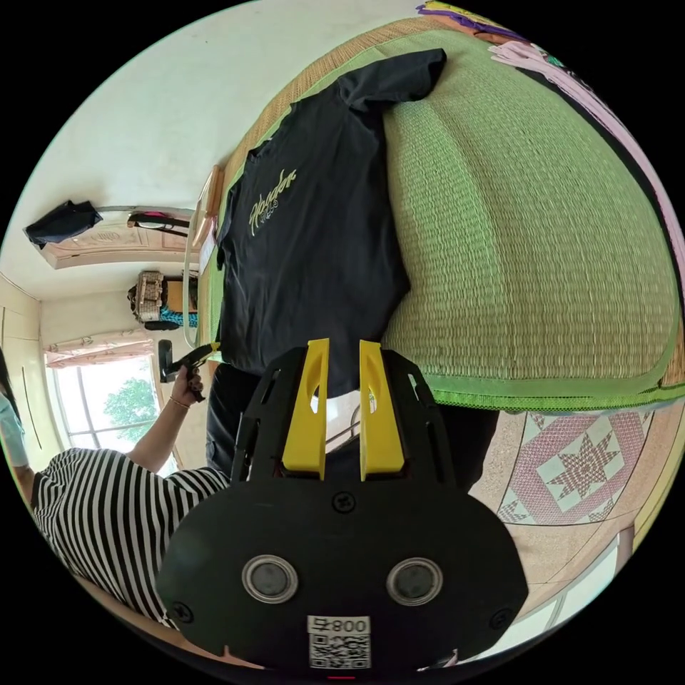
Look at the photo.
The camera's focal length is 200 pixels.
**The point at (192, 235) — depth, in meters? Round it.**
0.96 m

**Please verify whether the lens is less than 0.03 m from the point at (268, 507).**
no

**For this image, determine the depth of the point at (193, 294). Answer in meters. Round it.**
2.23 m

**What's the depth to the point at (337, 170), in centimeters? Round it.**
20 cm

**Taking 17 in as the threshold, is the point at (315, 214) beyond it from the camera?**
no

